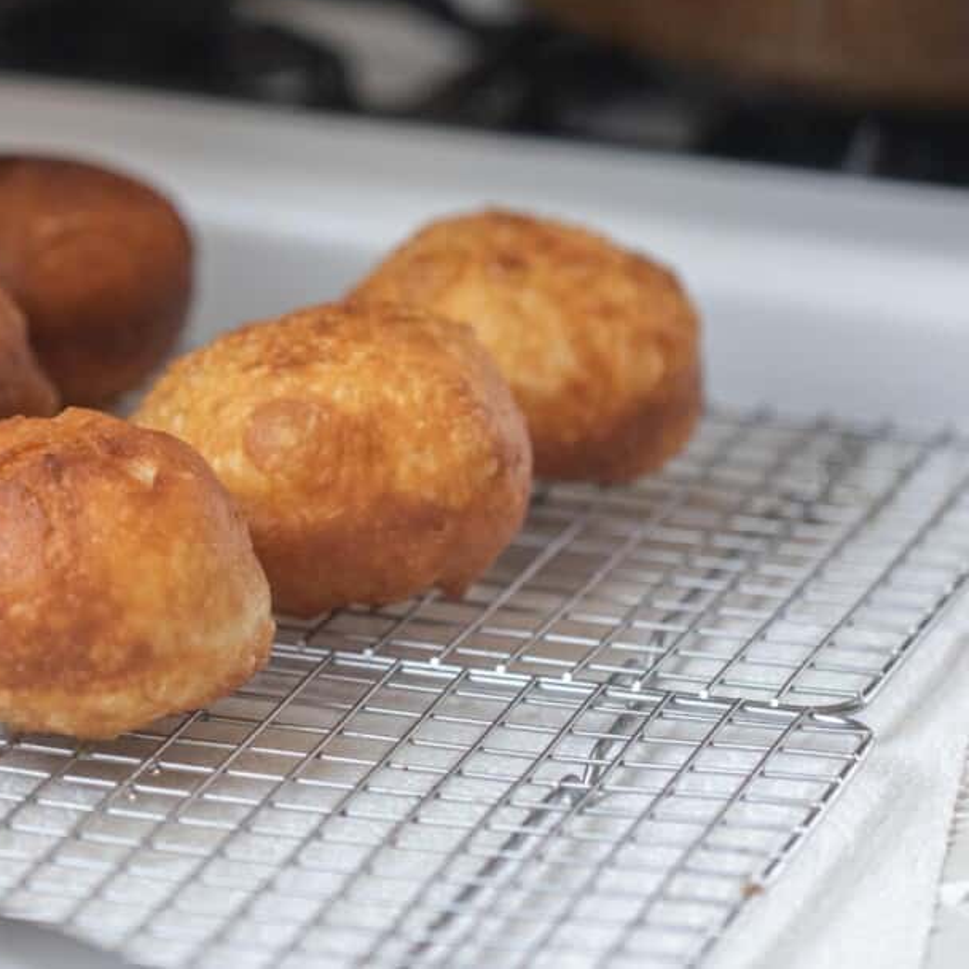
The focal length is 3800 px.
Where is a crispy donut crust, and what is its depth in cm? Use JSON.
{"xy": [354, 448], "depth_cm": 69.1}
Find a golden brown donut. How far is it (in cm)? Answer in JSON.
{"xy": [72, 576], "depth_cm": 63.9}
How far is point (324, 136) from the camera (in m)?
0.919
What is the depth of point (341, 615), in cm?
71.6
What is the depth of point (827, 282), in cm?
85.0
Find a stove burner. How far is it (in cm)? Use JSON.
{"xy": [144, 40], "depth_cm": 100.0}
